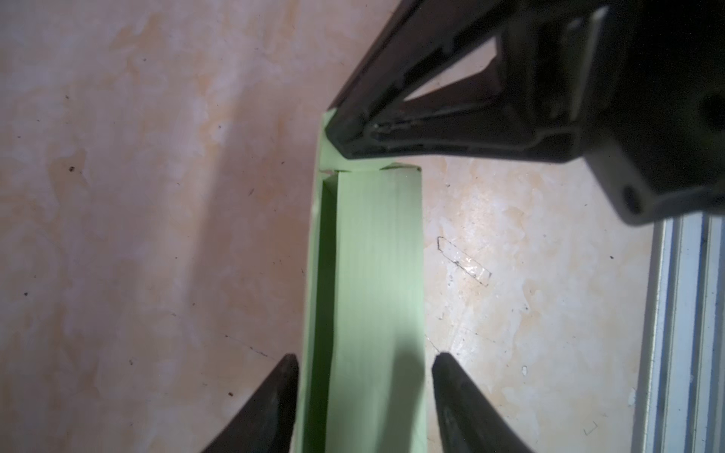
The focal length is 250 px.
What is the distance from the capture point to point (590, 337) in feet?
0.74

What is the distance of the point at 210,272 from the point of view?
0.668 feet

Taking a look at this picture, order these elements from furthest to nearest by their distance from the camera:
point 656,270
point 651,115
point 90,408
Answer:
1. point 656,270
2. point 90,408
3. point 651,115

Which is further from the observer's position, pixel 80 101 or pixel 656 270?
pixel 656 270

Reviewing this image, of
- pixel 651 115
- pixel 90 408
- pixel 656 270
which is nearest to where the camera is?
pixel 651 115

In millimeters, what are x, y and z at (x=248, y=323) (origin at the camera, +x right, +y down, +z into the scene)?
(-95, 74, 203)

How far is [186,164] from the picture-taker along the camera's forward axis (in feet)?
0.69

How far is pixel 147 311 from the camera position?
198mm

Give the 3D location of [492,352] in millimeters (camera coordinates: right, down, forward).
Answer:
(106, 103, 217)

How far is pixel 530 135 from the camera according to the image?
7.7 centimetres

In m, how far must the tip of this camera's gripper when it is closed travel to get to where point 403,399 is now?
0.02

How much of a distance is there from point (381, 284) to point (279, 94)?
192 millimetres

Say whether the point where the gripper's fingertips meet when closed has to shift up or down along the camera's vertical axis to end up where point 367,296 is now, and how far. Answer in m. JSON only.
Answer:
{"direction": "up", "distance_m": 0.025}

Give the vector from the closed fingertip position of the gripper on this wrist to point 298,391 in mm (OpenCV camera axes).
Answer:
(-24, 6, -2)

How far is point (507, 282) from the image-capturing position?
8.80 inches

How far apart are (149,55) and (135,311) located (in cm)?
19.6

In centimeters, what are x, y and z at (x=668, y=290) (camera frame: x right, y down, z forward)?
(27.7, 5.7, 23.5)

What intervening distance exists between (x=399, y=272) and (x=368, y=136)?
5.0 centimetres

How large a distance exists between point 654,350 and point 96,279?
18.54 inches

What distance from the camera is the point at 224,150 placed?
0.21 meters

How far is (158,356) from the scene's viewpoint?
0.20 metres

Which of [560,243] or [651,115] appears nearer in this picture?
[651,115]

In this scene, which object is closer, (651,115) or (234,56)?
(651,115)

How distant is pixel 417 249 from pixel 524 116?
56mm

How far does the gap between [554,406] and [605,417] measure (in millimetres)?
47

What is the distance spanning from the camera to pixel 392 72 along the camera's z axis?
0.07 meters

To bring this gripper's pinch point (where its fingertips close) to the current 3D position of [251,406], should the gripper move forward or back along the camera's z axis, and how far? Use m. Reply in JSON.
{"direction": "back", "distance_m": 0.026}
